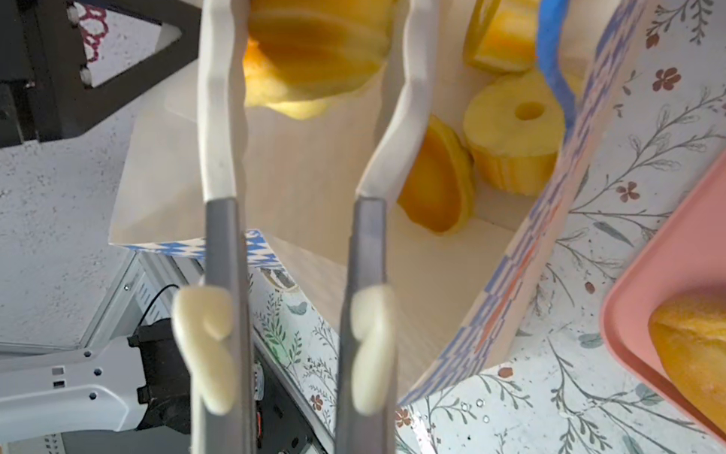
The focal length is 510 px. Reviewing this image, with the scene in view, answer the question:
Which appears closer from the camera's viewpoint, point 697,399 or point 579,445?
point 697,399

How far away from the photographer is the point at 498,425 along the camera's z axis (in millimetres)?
401

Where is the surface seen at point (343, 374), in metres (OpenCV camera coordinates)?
(-0.004, 0.023, 0.083)

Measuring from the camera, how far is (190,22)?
8.19 inches

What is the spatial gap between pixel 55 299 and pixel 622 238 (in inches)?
27.56

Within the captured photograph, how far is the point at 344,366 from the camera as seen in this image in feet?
0.272

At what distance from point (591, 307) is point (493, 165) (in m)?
0.129

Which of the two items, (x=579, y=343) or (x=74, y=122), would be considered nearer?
(x=74, y=122)

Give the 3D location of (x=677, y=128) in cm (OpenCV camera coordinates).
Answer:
(21.4, -6.3, 38.5)

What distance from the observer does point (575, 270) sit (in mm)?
398

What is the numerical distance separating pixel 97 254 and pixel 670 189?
672 mm

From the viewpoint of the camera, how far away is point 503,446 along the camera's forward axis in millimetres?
396

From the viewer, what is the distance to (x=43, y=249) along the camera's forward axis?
0.631 m

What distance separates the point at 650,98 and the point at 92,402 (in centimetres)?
47.0

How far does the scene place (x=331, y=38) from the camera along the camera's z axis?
0.129m

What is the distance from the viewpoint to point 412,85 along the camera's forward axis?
0.110 meters

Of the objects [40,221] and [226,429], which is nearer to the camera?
[226,429]
